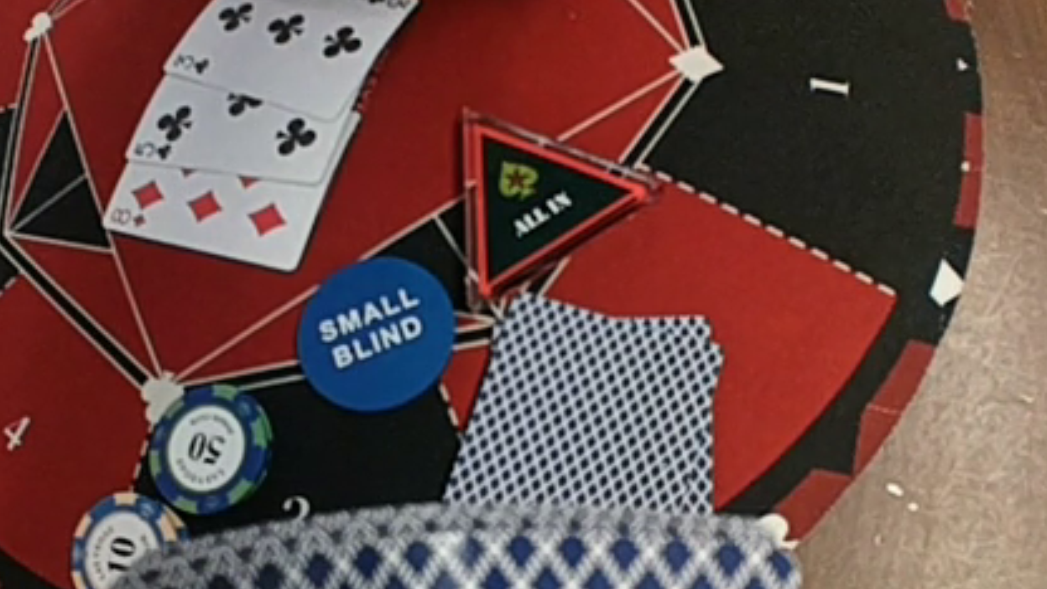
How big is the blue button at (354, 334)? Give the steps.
Actual size: about 4.7 cm
Edges: (300, 334), (454, 334)
Size in pixels = 454 - 300 = 154 px
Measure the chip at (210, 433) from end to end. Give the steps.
Actual size: about 3.9 cm
Edges: (210, 386), (210, 512)
Size in pixels = 512 - 386 = 126 px
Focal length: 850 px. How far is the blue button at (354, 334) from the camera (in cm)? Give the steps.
Depth = focal length * actual size / size in pixels = 850 * 4.7 / 154 = 25.9 cm
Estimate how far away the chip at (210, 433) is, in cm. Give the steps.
Depth = focal length * actual size / size in pixels = 850 * 3.9 / 126 = 26.3 cm
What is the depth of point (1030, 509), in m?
0.200
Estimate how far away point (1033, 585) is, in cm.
19.3
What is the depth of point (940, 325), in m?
0.220
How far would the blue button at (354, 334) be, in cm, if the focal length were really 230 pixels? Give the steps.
Depth = focal length * actual size / size in pixels = 230 * 4.7 / 154 = 7.0 cm
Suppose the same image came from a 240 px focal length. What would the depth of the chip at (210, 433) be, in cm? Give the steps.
Depth = focal length * actual size / size in pixels = 240 * 3.9 / 126 = 7.4 cm
